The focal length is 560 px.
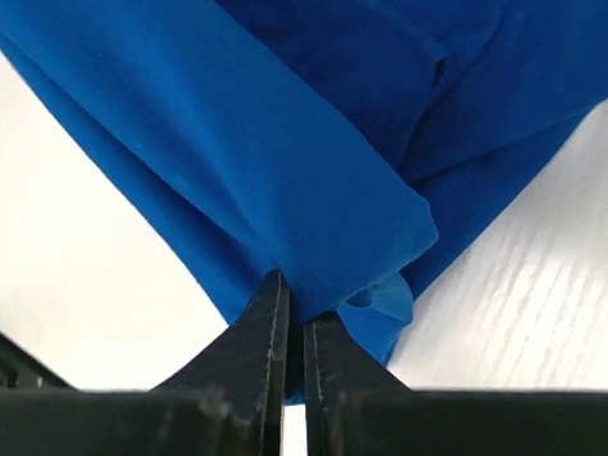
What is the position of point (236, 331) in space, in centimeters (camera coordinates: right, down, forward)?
(-1.3, 2.0, 10.5)

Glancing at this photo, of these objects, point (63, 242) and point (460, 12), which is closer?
point (460, 12)

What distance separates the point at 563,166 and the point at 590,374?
0.09m

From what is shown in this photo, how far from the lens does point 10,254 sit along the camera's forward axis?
45.2cm

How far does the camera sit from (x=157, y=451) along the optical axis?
32 mm

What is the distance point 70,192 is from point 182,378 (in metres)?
0.34

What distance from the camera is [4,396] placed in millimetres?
34

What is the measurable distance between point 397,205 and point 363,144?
20 mm

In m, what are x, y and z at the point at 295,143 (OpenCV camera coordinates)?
(-0.002, -0.022, 0.148)

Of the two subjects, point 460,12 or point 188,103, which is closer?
point 188,103

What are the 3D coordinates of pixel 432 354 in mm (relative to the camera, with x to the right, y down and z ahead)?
(60, 60, 260)

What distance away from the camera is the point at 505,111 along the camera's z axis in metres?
0.21

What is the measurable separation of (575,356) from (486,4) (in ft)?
0.47

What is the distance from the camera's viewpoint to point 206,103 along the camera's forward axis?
14.5 cm

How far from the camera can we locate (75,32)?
5.92 inches

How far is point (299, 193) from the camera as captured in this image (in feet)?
0.46

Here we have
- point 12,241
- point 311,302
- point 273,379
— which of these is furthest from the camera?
point 12,241

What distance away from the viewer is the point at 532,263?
227 mm

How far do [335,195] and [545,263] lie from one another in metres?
0.12

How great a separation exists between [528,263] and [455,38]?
3.76 inches

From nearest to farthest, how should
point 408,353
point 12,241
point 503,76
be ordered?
point 503,76
point 408,353
point 12,241

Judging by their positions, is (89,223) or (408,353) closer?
(408,353)

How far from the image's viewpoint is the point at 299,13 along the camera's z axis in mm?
254
